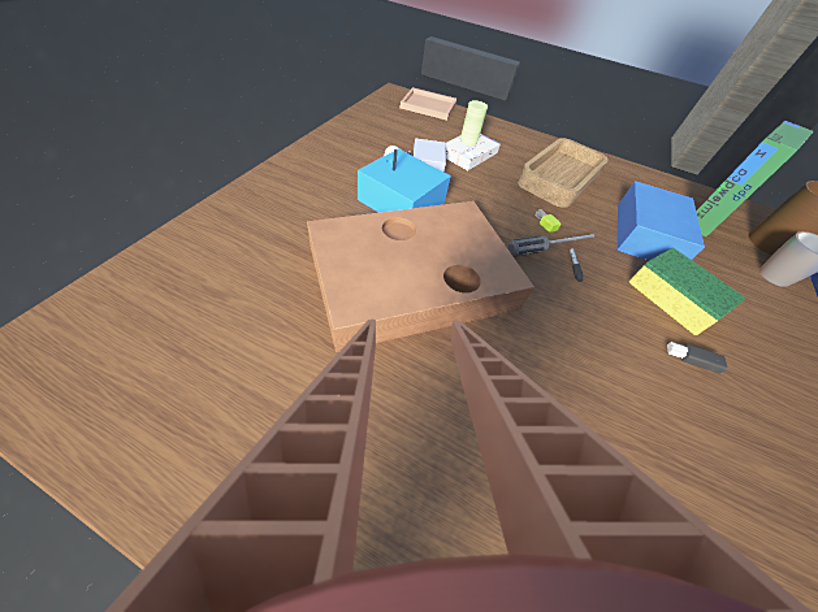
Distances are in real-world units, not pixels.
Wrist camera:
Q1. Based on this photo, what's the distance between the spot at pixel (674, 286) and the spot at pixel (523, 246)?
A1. 172 mm

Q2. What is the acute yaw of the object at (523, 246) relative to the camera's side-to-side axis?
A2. 18 deg

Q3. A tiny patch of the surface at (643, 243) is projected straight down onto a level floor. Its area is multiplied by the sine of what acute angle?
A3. 0 deg

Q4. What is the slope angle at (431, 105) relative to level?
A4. 4 deg

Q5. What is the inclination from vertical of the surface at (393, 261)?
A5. 90 deg

